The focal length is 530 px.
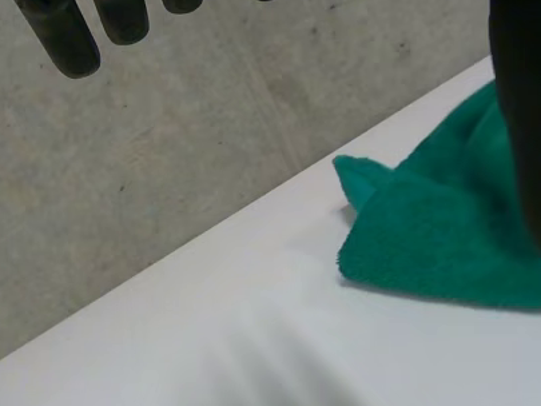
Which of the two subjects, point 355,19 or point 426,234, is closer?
point 426,234

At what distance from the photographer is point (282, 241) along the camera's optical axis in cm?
53.2

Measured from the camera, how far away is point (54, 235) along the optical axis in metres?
0.608

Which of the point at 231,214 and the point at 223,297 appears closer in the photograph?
the point at 223,297

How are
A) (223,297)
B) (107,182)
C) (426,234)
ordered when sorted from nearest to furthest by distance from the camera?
1. (426,234)
2. (223,297)
3. (107,182)

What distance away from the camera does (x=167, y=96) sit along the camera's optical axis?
24.43 inches

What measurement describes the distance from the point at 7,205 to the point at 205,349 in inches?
12.24

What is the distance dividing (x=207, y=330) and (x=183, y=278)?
0.431 feet

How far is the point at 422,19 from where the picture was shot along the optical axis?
28.21 inches

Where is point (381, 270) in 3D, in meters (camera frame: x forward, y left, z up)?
(0.377, -0.080, -0.049)

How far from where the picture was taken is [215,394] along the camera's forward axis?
1.188ft

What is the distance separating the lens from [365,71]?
702mm

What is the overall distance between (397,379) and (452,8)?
60.4 cm

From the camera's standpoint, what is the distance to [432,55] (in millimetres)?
733

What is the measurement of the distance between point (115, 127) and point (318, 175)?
9.77 inches

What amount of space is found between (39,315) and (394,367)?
1.525ft

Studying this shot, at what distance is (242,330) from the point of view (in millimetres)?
420

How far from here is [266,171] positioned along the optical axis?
0.681 meters

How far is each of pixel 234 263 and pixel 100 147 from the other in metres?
0.213

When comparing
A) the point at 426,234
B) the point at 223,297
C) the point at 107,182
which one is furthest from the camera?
the point at 107,182

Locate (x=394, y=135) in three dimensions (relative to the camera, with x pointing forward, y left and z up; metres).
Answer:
(0.653, -0.156, 0.085)

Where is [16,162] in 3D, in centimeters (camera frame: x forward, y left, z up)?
(57.9, 27.8, 4.5)

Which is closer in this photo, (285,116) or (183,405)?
(183,405)
